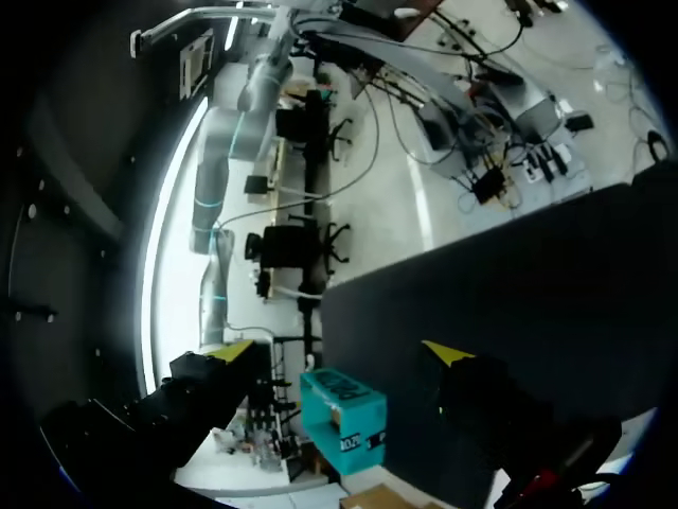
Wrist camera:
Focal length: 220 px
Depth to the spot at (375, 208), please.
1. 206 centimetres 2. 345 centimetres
1
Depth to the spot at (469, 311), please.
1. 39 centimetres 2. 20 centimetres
1
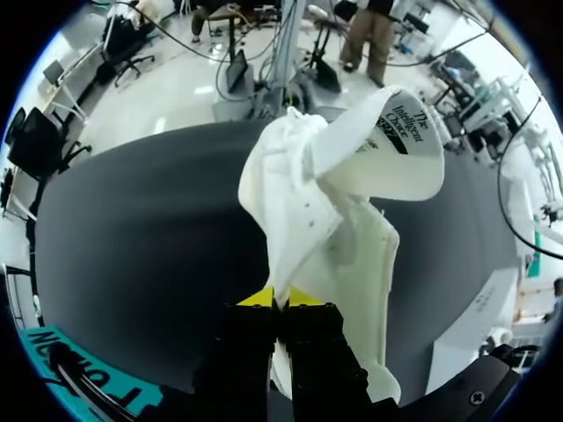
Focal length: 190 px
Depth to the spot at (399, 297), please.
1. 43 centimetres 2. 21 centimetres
2
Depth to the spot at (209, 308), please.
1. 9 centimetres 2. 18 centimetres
2
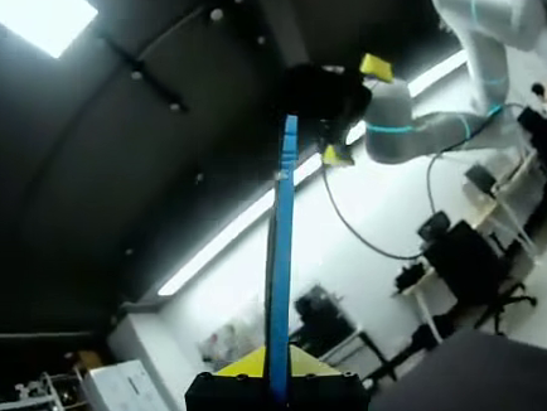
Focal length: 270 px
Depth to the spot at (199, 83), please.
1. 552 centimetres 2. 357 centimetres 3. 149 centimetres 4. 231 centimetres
4
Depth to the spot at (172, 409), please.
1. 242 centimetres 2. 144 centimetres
1
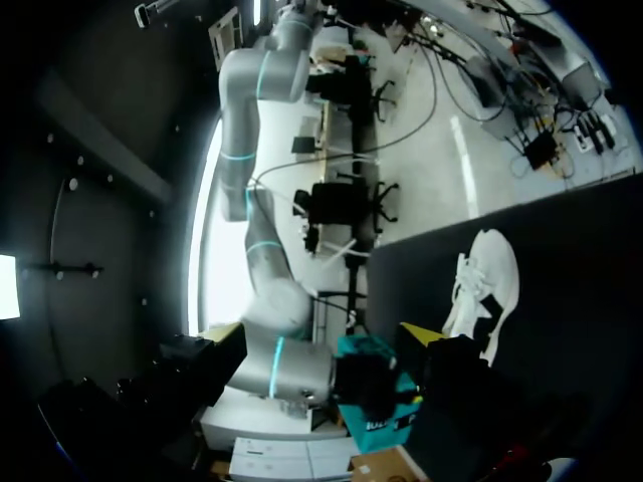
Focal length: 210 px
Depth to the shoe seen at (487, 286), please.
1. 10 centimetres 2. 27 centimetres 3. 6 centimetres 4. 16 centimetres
2
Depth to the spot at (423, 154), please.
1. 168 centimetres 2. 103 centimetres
1
